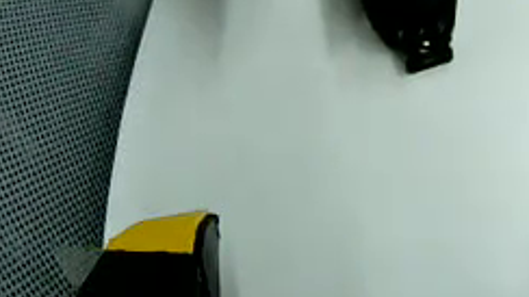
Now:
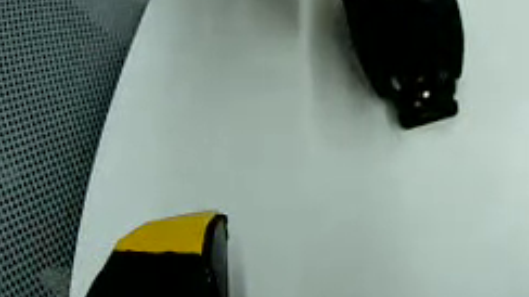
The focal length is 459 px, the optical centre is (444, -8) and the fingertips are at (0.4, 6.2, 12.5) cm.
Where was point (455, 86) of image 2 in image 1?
[451, 38]
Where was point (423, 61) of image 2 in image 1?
[424, 16]
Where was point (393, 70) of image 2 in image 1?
[398, 24]
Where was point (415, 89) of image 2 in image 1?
[417, 40]
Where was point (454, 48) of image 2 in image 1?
[449, 6]
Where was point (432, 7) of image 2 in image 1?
out of view
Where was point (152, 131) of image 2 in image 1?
[172, 104]
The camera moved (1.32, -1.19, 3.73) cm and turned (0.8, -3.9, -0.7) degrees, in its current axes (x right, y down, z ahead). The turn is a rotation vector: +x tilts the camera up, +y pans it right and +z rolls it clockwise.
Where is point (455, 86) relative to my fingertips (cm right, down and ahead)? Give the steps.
In image 1: (451, 38)
Lens distortion: small
With the camera's turn undone = (451, 38) rotated by (-0.8, 3.9, 0.7) degrees = (482, 45)
Parallax in y = 45 - 86 = -41 px
Pixels from centre = 45 - (-8) = 53 px
Depth = (focal length * move down - pixels from centre * move ahead) / parallax = (459 * (-1.19) - 53 * 3.73) / (-41) = (-546.21 - 197.69) / (-41) = -743.9 / (-41) = 18.1 cm
Right of the camera = (x - centre x) * depth / focal length = (455 - 444) * 18.1 / 459 = 0.4 cm
Down from the camera = (y - centre y) * depth / focal length = (86 - (-8)) * 18.1 / 459 = 3.7 cm
From the fingertips = (right, down, depth) - fingertips = (0.4, 3.7, 18.1) - (0.4, 6.2, 12.5) = (0.0, -2.5, 5.6) cm
Between the fingers? no
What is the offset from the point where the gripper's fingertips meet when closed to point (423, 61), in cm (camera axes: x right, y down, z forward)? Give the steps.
In image 1: (424, 16)
Lens distortion: small
With the camera's turn undone = (424, 16) rotated by (-0.8, 3.9, 0.7) degrees = (455, 22)
Parallax in y = 22 - 61 = -39 px
Pixels from centre = 22 - (-8) = 30 px
Depth = (focal length * move down - pixels from centre * move ahead) / parallax = (459 * (-1.19) - 30 * 3.73) / (-39) = (-546.21 - 111.9) / (-39) = -658.11 / (-39) = 16.9 cm
Right of the camera = (x - centre x) * depth / focal length = (423 - 444) * 16.9 / 459 = -0.8 cm
Down from the camera = (y - centre y) * depth / focal length = (61 - (-8)) * 16.9 / 459 = 2.5 cm
From the fingertips = (right, down, depth) - fingertips = (-0.8, 2.5, 16.9) - (0.4, 6.2, 12.5) = (-1.2, -3.7, 4.4) cm
Between the fingers? no
